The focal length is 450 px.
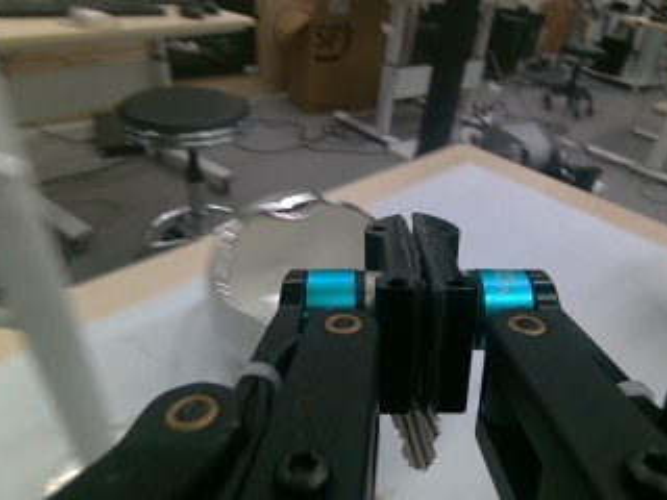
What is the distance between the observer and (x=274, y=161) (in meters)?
2.137

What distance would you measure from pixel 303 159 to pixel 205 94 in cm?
98.9

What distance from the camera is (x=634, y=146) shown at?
3.051m

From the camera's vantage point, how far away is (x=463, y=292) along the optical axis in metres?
0.083

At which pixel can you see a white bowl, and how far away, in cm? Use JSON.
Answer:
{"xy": [274, 259], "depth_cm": 34.8}

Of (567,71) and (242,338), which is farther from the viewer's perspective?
(567,71)

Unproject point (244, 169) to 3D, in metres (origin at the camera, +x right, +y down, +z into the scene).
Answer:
(-0.390, -0.357, 2.039)

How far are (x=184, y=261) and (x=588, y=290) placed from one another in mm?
419

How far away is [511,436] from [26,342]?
0.629 ft

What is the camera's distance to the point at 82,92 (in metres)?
1.697

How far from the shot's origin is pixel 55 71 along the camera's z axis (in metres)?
1.621

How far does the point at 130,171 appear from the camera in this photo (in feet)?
6.370

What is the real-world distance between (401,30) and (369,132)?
53.5 centimetres

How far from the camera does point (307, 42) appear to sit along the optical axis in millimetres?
2466

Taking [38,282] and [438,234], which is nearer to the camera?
[438,234]

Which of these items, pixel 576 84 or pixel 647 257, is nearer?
pixel 647 257

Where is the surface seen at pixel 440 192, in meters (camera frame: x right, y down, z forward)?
(0.150, -0.080, 0.620)

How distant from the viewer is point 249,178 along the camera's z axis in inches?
77.98
